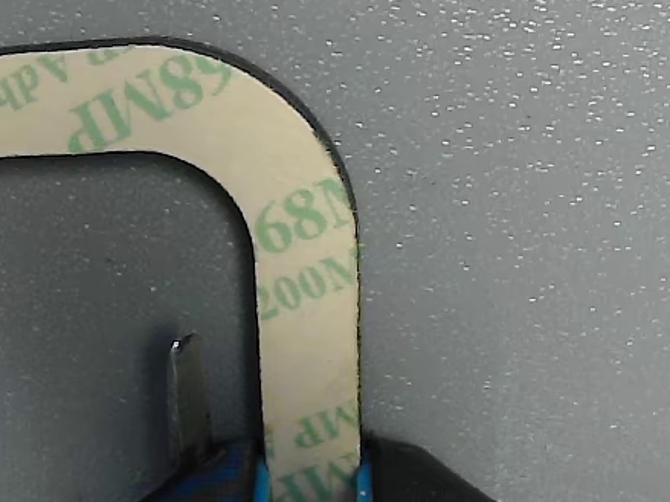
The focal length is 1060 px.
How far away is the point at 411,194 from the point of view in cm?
11.0

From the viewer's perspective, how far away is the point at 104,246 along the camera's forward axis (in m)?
0.11

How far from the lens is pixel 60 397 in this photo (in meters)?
0.12

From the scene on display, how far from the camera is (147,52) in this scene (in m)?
0.10

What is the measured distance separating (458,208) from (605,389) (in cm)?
2.8

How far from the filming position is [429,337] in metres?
0.12

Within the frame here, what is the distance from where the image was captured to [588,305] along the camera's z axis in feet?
0.38

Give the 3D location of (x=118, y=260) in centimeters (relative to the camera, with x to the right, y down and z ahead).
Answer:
(-2.3, 0.1, 11.2)

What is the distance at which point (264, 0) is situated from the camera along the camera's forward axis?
0.10m

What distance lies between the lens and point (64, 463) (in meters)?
0.12

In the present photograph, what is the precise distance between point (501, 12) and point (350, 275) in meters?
0.03

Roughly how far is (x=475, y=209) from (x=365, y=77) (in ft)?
0.06

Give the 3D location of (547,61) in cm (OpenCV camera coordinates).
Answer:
(2.1, -1.9, 10.4)

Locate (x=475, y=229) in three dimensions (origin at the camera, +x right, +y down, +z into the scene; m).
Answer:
(0.015, -0.002, 0.111)

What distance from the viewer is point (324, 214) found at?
0.10m

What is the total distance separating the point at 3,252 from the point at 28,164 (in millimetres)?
11

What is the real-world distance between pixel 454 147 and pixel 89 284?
0.04 meters
